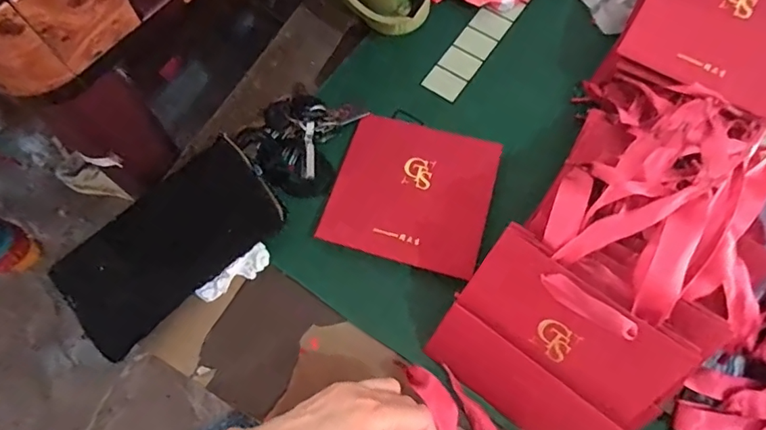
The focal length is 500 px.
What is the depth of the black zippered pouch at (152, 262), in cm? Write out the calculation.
Edges: (77, 318), (261, 178)
Actual size ≈ 20.3 cm
Size in pixels = √((261 - 77)² + (318 - 178)²) = 231 px
Depth = focal length × actual size / size in pixels = 500 × 20.3 / 231 = 43.9 cm
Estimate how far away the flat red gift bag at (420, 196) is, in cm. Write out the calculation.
Edges: (337, 173), (487, 213)
Actual size ≈ 14.3 cm
Size in pixels = √((487 - 337)² + (213 - 173)²) = 155 px
Depth = focal length × actual size / size in pixels = 500 × 14.3 / 155 = 46.1 cm
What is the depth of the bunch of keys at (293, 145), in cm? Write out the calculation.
Edges: (316, 97), (271, 185)
Actual size ≈ 9.3 cm
Size in pixels = √((316 - 271)² + (185 - 97)²) = 99 px
Depth = focal length × actual size / size in pixels = 500 × 9.3 / 99 = 47.0 cm
